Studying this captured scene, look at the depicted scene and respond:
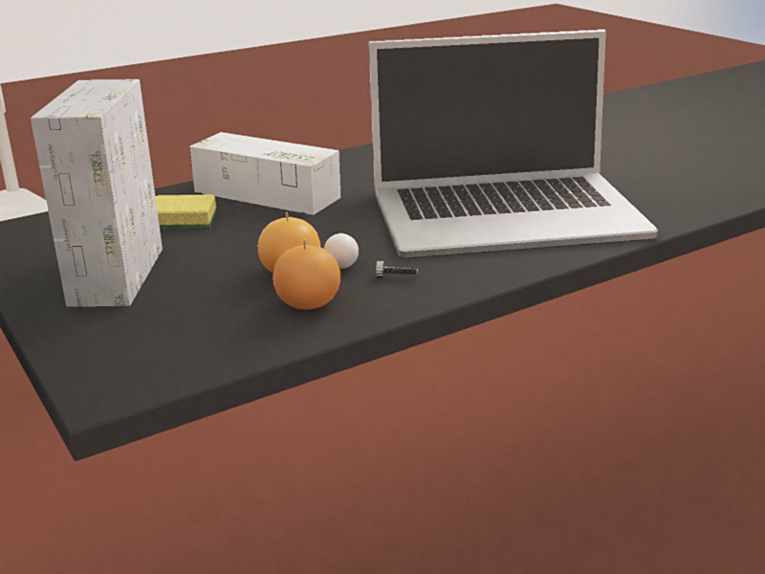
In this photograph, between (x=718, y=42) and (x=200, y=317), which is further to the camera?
(x=718, y=42)

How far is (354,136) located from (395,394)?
2091 millimetres

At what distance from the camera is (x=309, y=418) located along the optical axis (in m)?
2.17

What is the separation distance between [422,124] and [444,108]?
0.04 m

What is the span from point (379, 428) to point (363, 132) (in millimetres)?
2279

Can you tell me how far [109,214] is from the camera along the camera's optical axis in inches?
37.71

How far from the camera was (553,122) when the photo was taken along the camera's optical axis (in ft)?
4.21

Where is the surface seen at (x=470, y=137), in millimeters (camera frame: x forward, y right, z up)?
(1275, 121, 204)

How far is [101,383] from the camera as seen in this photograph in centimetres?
86.7

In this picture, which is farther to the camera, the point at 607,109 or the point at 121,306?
the point at 607,109

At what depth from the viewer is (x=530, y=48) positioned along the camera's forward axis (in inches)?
49.06

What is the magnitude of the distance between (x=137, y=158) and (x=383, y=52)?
1.211 ft

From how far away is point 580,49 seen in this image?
1.26 m

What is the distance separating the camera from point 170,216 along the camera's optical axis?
1184 millimetres

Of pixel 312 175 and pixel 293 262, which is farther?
pixel 312 175

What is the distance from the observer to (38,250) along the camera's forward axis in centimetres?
114.4

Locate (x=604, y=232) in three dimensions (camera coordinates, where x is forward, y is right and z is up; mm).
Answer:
(1128, 268, 65)
